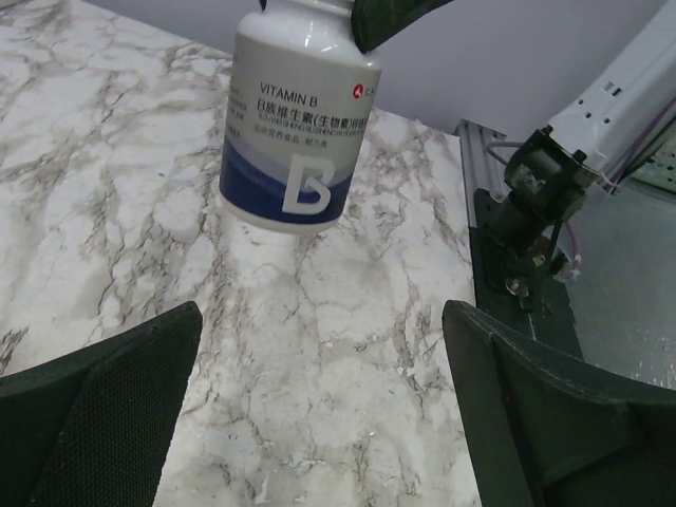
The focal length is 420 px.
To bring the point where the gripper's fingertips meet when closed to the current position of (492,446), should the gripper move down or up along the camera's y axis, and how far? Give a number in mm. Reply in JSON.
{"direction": "down", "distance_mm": 29}

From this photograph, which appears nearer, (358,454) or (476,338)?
(476,338)

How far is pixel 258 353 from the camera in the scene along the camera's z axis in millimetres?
342

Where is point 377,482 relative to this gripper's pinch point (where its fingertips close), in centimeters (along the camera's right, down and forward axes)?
(3.3, 14.5, 15.3)

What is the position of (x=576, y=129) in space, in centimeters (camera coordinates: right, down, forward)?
(24.2, -13.4, 42.4)

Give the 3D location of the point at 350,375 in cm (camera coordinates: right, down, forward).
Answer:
(0.7, 9.9, 35.3)

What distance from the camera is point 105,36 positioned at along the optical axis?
610 mm

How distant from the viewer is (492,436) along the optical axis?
0.341 ft

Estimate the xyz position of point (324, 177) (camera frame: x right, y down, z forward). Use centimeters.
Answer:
(-0.6, -2.8, 14.5)

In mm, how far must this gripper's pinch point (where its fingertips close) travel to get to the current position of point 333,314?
245

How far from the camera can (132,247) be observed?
375 mm

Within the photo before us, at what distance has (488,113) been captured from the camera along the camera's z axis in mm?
742

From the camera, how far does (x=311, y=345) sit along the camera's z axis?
1.187ft

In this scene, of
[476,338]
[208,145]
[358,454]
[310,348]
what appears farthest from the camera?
[208,145]

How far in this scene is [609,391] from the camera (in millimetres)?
68

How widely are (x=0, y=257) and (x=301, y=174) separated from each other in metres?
0.326

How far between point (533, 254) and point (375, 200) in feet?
0.705

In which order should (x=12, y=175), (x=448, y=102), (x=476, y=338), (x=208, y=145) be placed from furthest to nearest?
(x=448, y=102) → (x=208, y=145) → (x=12, y=175) → (x=476, y=338)

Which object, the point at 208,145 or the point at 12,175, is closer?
the point at 12,175

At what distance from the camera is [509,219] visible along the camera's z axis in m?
0.504

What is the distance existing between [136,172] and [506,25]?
1.919 ft

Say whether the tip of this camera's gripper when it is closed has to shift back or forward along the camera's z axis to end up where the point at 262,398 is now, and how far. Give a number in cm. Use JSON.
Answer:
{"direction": "forward", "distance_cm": 16.9}

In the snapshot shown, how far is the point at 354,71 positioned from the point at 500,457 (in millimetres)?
116

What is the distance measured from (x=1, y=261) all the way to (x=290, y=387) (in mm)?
254

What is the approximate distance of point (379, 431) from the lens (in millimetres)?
328

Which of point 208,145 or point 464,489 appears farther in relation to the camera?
point 208,145

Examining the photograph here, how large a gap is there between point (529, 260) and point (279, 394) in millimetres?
362
